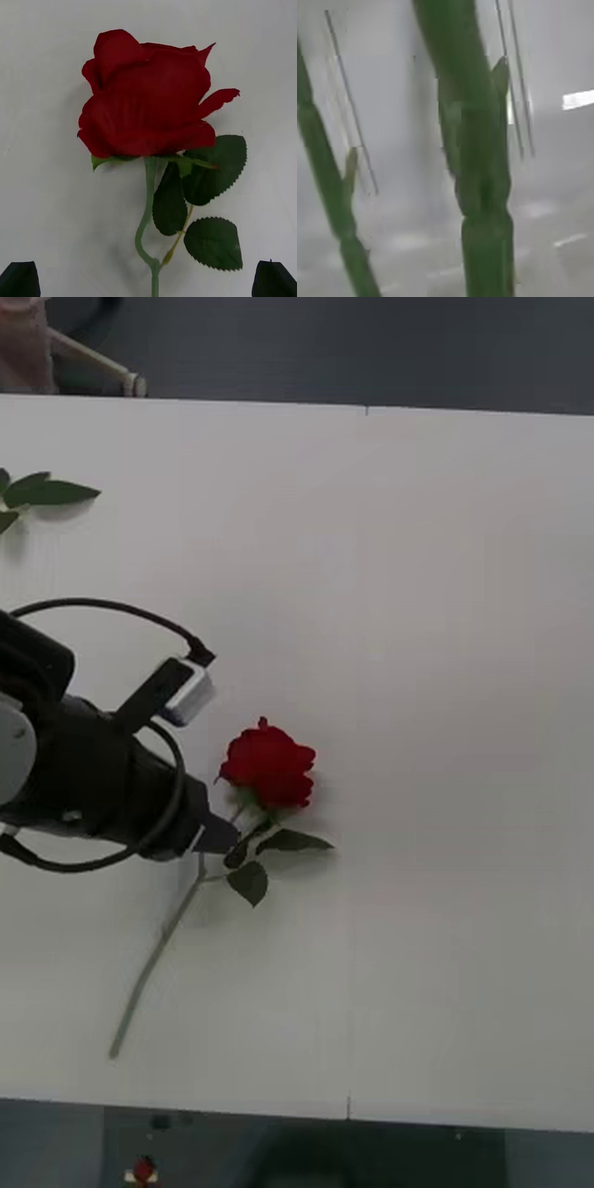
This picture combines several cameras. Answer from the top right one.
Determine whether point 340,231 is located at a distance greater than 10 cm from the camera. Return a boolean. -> True
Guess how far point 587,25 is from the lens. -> Measured from the camera, point 587,25 is 19.0 cm away.
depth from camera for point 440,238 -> The estimated depth of point 440,238 from the camera is 21.4 cm.
